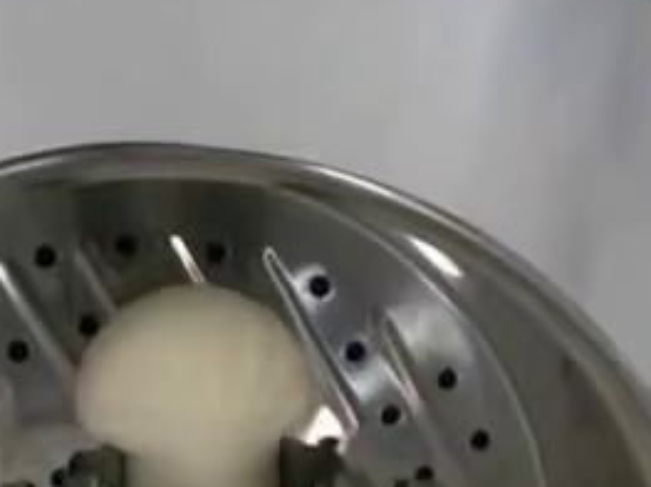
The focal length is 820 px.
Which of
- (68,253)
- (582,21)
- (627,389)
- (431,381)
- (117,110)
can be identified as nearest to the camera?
(627,389)

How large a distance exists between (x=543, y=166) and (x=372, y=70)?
0.346ft

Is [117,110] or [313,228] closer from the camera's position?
[313,228]

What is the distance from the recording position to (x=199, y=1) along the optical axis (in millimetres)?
394

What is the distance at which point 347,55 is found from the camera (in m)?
0.42

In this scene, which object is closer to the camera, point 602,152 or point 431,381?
point 431,381

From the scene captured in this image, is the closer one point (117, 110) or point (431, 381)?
point (431, 381)

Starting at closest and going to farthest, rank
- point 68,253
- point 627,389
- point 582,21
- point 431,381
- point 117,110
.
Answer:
point 627,389, point 68,253, point 431,381, point 117,110, point 582,21

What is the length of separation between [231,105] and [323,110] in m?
0.05

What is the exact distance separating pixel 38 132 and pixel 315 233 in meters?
0.18

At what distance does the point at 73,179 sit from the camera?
17.2 cm

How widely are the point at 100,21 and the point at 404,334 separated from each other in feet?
0.71

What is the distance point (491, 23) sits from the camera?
1.457 feet

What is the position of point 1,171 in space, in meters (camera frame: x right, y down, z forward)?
(-0.068, -0.015, 0.164)

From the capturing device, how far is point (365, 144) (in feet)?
1.40

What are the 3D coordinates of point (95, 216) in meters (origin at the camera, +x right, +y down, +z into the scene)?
(-0.070, -0.008, 0.241)

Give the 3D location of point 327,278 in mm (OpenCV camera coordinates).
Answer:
(0, 11, 265)

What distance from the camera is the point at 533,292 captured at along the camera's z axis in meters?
0.20

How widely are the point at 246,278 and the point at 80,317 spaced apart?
53 mm

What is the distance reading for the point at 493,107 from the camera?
44.7 cm

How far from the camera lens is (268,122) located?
0.41m

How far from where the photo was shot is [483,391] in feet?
0.92
